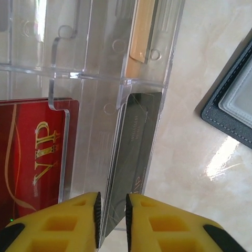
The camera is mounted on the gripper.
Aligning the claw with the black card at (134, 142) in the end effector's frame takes 11 millimeters right and 14 millimeters up.
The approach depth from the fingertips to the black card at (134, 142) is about 32 millimeters.
